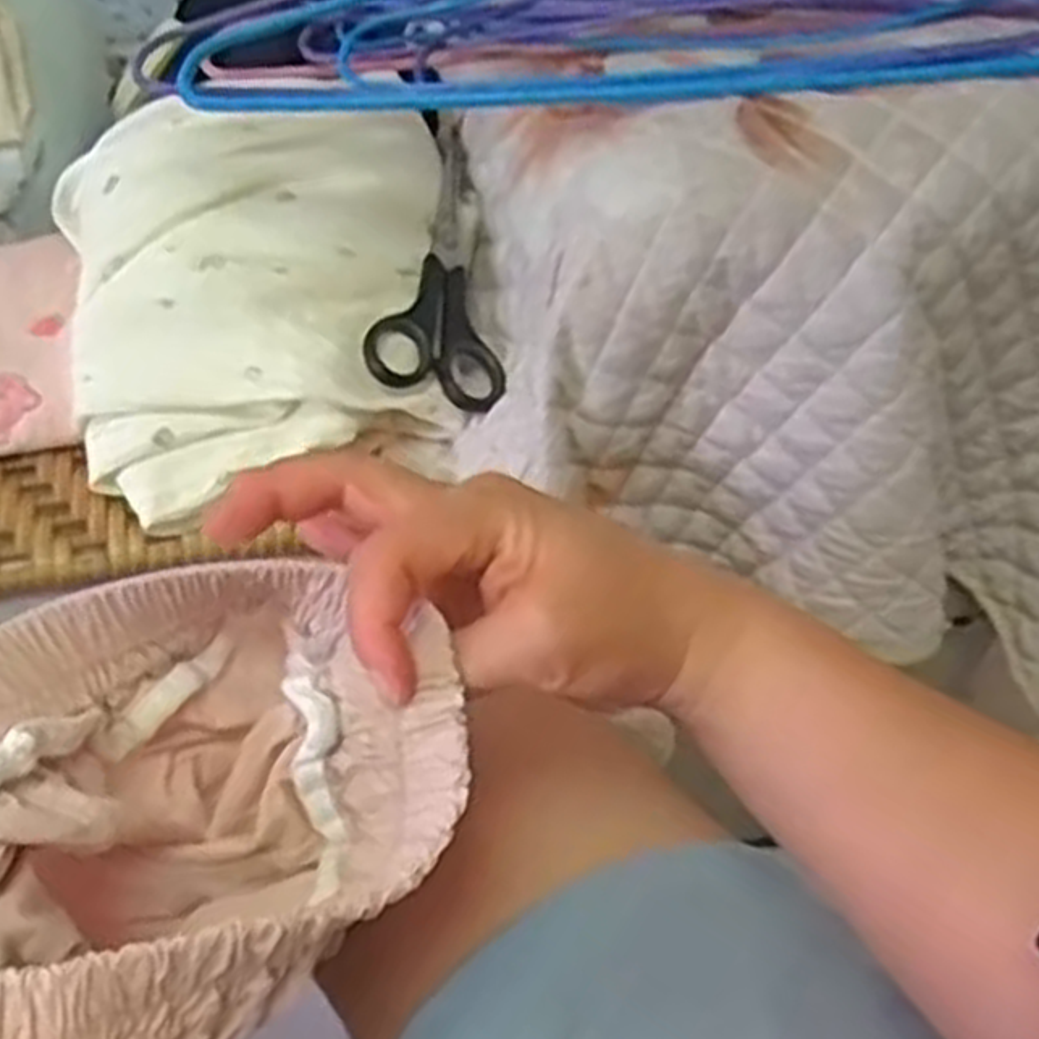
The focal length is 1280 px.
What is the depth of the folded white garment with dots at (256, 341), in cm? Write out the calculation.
Endpoints: (172, 97), (172, 533)
True size: about 20.7 cm
Apparent size = 533 - 97 = 436 px
Distance from the camera = focal length * true size / apparent size = 1280 * 20.7 / 436 = 60.8 cm
